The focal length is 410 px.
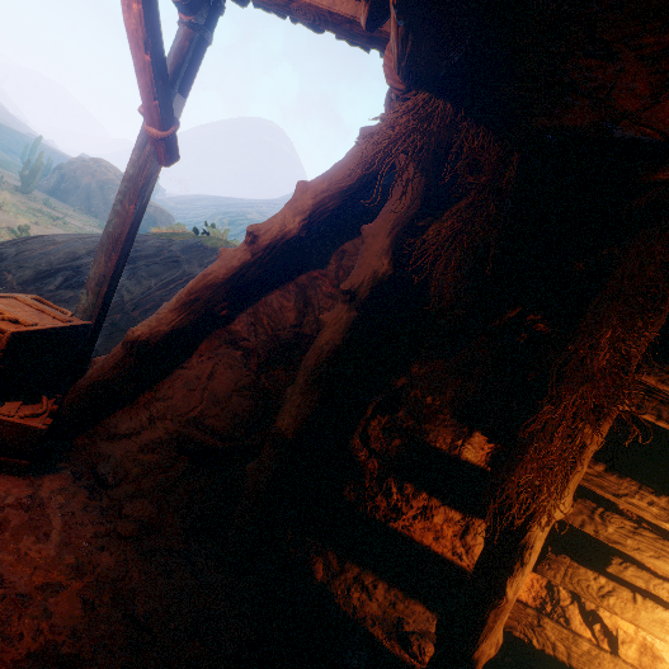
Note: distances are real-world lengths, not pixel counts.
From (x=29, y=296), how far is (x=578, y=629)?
6.02 metres

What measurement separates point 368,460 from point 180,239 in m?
5.55

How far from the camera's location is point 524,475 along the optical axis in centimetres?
294

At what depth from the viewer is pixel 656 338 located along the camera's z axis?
342cm

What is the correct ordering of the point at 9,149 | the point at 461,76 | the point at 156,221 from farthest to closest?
the point at 9,149, the point at 156,221, the point at 461,76

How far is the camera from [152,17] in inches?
119

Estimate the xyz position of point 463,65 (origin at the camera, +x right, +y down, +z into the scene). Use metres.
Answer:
(0.85, -1.78, 2.60)

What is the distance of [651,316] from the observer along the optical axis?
2.93m

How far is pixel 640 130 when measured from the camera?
253cm

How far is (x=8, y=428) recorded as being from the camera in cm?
315

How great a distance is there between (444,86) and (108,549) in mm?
4070

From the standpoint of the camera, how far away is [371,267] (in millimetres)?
3303

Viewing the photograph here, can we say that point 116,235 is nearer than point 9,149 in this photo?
Yes

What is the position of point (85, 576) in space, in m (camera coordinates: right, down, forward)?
(-1.69, 1.64, 2.83)

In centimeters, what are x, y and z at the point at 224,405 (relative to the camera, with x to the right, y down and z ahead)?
(-104, 66, 385)

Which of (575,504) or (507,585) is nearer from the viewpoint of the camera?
(507,585)

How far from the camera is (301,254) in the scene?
13.0ft

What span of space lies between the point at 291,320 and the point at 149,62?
2.43 metres

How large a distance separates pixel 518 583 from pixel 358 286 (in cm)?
251

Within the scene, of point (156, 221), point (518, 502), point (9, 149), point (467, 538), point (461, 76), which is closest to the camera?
point (461, 76)

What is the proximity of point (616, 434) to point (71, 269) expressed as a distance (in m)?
7.48

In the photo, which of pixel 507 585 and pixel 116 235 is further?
pixel 116 235

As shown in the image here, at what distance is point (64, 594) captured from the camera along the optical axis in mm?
2662
